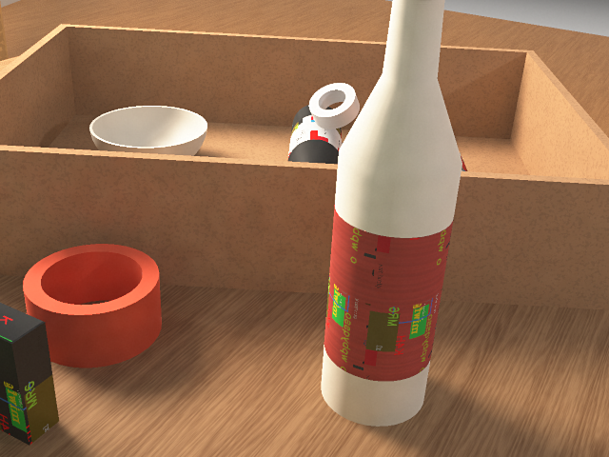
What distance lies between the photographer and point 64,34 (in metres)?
0.939

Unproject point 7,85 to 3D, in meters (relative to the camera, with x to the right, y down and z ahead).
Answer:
(-0.306, -0.147, 0.774)

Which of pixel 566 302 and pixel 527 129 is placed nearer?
pixel 566 302

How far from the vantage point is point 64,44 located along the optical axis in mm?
941

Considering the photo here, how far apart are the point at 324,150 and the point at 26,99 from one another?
1.100ft

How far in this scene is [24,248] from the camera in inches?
25.54

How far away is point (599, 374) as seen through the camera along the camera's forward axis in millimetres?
582

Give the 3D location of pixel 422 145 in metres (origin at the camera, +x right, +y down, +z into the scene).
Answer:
(0.067, -0.048, 0.430)

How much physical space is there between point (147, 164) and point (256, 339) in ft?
0.545

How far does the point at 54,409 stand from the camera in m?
0.501

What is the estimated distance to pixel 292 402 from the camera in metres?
0.538

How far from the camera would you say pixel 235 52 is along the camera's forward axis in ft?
3.137

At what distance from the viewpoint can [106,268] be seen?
0.621m

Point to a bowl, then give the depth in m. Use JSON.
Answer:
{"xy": [149, 130], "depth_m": 0.915}

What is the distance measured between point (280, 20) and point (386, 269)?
423.6 cm

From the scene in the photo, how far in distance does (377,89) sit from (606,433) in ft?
0.962

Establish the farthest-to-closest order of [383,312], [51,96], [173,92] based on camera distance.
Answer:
[173,92]
[51,96]
[383,312]

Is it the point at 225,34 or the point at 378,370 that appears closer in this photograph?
the point at 378,370
